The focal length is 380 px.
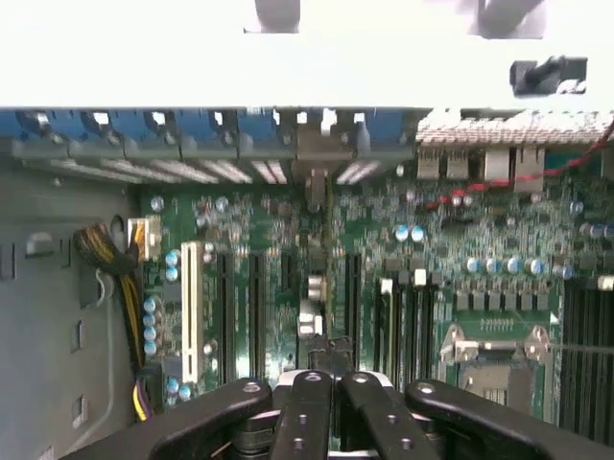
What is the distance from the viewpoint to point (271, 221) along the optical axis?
242 millimetres

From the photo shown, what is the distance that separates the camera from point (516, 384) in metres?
0.246

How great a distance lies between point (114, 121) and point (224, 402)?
3.65 inches

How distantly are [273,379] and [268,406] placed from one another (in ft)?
0.510

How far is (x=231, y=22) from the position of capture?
0.257 meters

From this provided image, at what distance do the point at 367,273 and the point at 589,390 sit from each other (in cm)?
16.7

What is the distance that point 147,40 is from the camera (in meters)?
0.090

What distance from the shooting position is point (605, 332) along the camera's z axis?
245 mm

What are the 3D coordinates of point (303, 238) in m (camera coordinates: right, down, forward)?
(-0.002, 0.002, 0.242)

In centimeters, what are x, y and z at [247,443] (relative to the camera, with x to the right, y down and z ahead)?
(-1.5, 5.3, 9.4)

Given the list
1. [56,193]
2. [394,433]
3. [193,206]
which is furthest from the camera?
[193,206]

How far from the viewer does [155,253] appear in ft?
0.768

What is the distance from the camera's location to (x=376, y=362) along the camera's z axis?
0.244 metres

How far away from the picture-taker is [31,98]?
0.300 ft

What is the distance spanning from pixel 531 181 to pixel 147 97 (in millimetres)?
206

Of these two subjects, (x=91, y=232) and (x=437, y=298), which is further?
(x=437, y=298)

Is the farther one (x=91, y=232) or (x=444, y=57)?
(x=91, y=232)

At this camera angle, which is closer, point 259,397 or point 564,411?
point 259,397

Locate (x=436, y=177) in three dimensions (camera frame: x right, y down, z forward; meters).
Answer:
(0.079, -0.034, 0.226)

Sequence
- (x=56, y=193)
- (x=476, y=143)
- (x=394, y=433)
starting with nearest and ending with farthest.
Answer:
(x=394, y=433), (x=56, y=193), (x=476, y=143)

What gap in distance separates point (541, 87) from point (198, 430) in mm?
116

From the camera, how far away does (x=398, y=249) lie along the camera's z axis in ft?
0.799

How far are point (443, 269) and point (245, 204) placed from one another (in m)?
0.135
